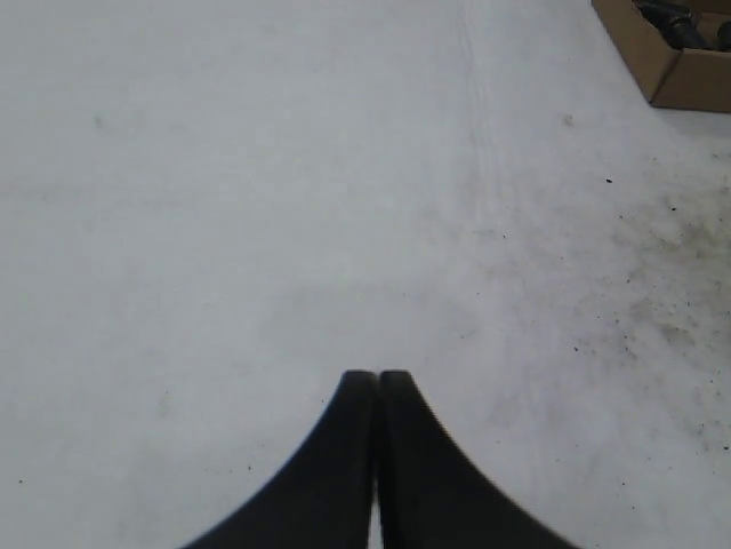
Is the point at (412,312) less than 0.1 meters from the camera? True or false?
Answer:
False
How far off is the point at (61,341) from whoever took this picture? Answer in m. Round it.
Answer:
Approximately 0.22 meters
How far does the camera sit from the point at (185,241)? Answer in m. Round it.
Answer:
Approximately 0.26 meters
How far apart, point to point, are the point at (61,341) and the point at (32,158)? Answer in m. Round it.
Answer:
Approximately 0.11 meters
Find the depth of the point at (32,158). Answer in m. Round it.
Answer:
Approximately 0.28 meters
